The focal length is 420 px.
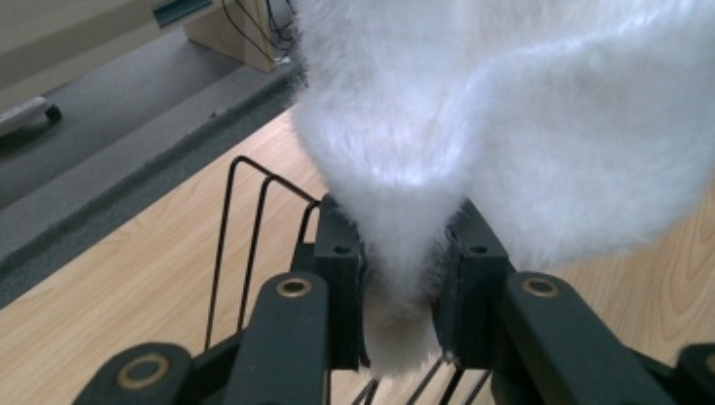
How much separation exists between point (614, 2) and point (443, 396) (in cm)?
28.6

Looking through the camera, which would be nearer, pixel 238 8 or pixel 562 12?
pixel 562 12

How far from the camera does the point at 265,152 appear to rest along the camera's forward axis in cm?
50.3

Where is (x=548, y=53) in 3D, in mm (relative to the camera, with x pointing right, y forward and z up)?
(43, 96, 34)

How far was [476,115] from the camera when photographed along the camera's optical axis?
0.307 feet

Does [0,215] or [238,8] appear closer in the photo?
[0,215]

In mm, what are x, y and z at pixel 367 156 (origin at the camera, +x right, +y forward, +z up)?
(2, 88, 9)

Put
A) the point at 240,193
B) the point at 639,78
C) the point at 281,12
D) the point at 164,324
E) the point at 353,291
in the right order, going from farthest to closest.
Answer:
1. the point at 281,12
2. the point at 240,193
3. the point at 164,324
4. the point at 639,78
5. the point at 353,291

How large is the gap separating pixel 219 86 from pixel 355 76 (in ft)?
5.620

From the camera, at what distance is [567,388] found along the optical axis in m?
0.049

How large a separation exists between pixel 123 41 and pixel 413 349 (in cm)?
140.3

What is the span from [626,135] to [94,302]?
0.424 metres

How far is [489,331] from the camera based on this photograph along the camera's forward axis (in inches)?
3.03

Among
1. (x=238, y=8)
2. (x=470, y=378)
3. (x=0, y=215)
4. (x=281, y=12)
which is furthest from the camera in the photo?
(x=281, y=12)

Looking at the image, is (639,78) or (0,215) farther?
(0,215)

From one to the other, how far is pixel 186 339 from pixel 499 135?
33.2 cm

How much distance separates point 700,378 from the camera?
52 mm

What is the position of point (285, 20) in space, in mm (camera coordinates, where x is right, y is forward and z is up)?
(-315, 1813, 794)

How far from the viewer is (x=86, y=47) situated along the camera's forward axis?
1140 millimetres

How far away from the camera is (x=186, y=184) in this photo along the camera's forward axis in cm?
47.5

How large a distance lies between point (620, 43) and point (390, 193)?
0.064m

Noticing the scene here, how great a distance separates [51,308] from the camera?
0.376 metres

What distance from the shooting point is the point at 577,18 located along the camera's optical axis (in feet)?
0.314
